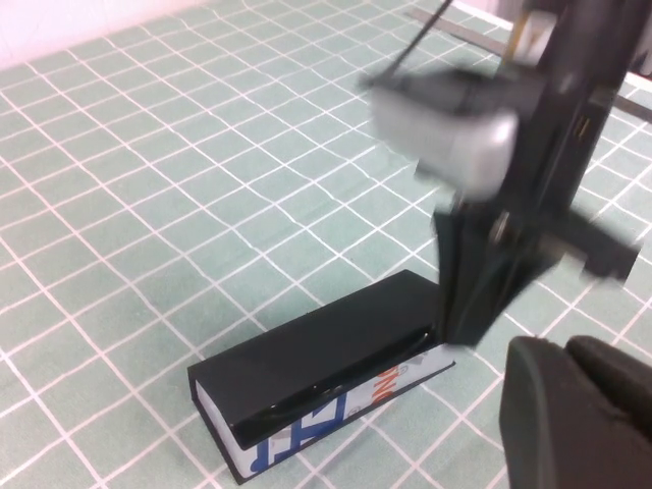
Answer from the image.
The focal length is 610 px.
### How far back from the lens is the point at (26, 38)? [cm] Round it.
~67 cm

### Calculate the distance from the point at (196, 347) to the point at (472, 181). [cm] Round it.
~26 cm

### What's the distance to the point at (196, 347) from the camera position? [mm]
~425 mm

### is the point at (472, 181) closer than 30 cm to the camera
yes

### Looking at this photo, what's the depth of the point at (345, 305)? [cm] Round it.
~41 cm

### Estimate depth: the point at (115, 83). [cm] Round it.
~66 cm

